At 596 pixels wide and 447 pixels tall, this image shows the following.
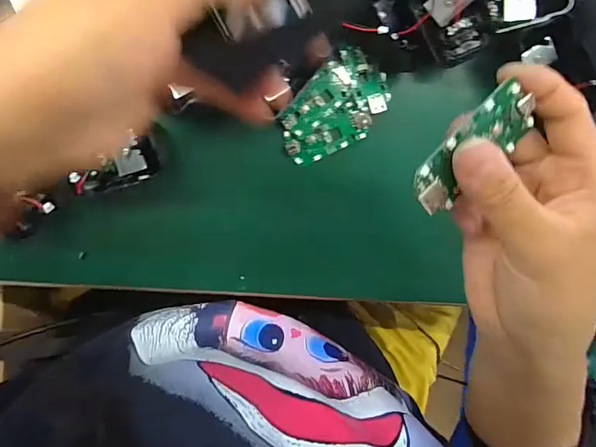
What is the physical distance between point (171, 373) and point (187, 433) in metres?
0.047

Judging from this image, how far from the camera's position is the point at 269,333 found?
0.315m

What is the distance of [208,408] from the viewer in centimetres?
21.1

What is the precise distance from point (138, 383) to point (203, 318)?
80 millimetres

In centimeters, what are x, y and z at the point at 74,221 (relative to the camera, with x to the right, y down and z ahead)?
(-16.0, -0.4, 31.4)

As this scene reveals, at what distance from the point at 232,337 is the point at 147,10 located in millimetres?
232

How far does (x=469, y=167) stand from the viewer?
16.9 centimetres

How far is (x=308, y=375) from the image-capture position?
0.290 metres

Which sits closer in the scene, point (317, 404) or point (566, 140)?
point (566, 140)

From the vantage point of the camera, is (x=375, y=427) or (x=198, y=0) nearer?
(x=198, y=0)

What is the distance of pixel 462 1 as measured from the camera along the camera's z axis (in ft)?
0.885

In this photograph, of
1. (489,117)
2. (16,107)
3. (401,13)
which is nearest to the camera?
(16,107)

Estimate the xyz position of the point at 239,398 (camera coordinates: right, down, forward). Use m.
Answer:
(-0.028, 0.083, 0.223)

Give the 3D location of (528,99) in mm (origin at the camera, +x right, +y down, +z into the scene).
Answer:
(97, -53, 172)

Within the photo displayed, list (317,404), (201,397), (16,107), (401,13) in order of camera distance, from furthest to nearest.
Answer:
(401,13) > (317,404) > (201,397) > (16,107)

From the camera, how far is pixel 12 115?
0.123 meters

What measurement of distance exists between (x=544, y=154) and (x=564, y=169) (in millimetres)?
11

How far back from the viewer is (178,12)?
12.5cm

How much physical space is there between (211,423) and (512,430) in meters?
0.180

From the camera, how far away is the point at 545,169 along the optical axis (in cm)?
19.3

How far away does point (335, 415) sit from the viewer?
0.256 meters

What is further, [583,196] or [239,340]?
[239,340]

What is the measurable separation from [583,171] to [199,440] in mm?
200
